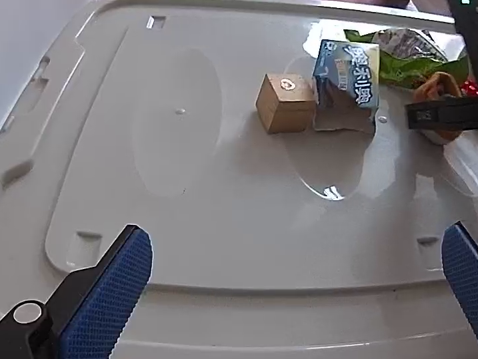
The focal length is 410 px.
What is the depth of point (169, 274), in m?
0.220
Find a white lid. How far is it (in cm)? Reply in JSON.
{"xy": [294, 293], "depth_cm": 22.5}
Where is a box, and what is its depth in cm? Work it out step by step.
Position in the image: (287, 97)
Edge pixels: (284, 73), (287, 132)
Size in the image = √((287 − 284)² + (132 − 73)²) = 59 px
Actual size ≈ 4.8 cm
Depth = focal length × actual size / size in the image = 410 × 4.8 / 59 = 33.4 cm
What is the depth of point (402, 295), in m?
0.233
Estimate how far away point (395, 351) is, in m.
0.197
